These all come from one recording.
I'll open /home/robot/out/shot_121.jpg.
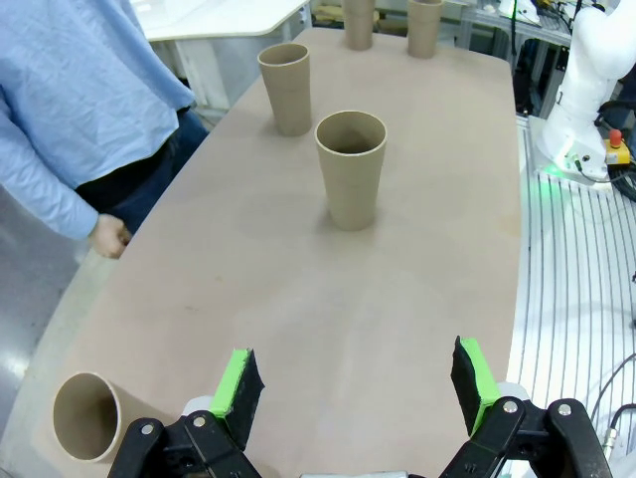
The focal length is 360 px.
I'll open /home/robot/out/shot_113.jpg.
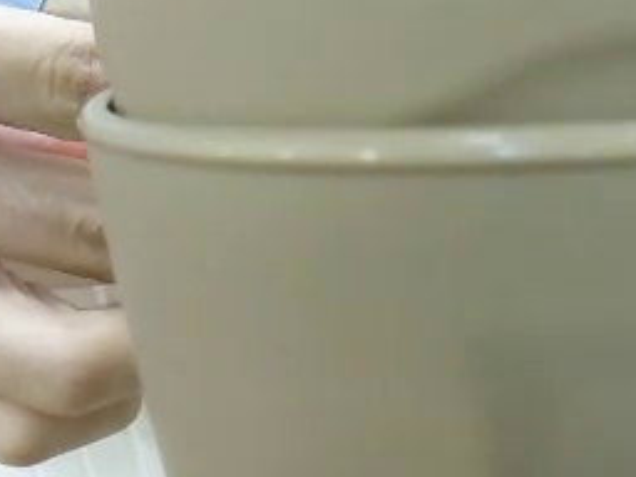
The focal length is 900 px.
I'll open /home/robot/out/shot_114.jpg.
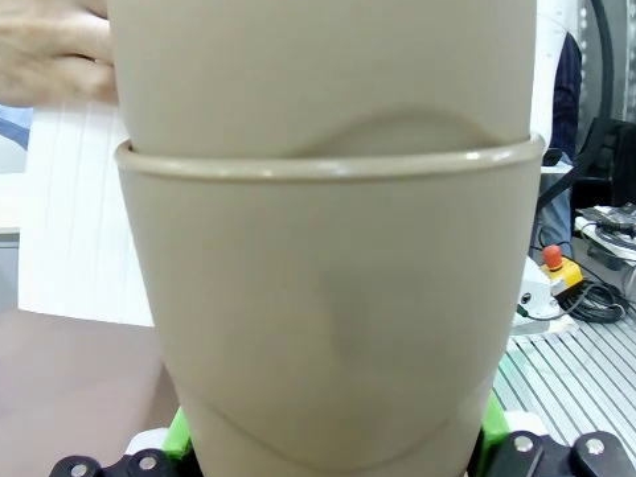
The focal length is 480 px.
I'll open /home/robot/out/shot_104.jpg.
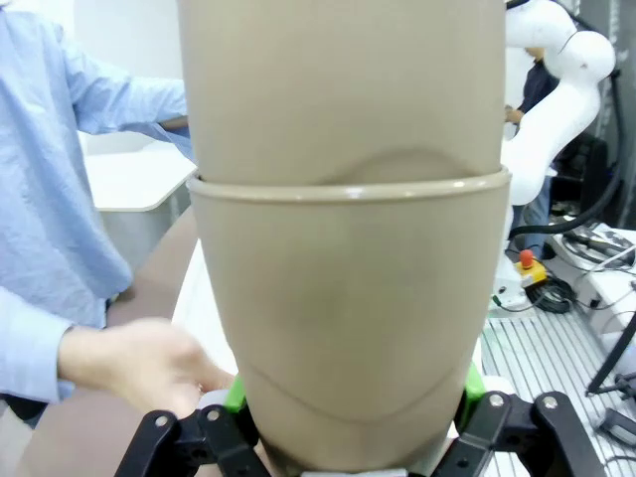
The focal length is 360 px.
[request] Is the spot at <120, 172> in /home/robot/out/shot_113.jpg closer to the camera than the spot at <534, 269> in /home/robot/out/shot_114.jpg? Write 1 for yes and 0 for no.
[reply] 1
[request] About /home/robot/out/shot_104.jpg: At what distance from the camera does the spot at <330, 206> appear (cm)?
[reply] 6.2
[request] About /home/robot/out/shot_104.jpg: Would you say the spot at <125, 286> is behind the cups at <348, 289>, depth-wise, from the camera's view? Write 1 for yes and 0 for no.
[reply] 1
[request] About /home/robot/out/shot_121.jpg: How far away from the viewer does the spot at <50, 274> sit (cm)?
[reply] 163.4
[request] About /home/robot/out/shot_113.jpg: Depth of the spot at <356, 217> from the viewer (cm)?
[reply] 6.3
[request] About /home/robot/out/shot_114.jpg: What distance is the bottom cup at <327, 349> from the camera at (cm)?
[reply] 7.3
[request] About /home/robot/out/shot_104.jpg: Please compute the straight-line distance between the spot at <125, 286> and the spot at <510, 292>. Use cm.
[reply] 87.4
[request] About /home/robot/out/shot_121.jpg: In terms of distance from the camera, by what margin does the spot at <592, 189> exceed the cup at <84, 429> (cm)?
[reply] 44.4
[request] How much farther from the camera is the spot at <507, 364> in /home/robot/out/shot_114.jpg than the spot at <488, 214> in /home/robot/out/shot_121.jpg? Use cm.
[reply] 19.1
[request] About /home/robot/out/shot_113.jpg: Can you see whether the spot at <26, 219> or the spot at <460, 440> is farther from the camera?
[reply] spot at <26, 219>
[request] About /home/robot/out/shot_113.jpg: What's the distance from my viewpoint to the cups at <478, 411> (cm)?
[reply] 6.6
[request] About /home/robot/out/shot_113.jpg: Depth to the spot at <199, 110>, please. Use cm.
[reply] 6.8
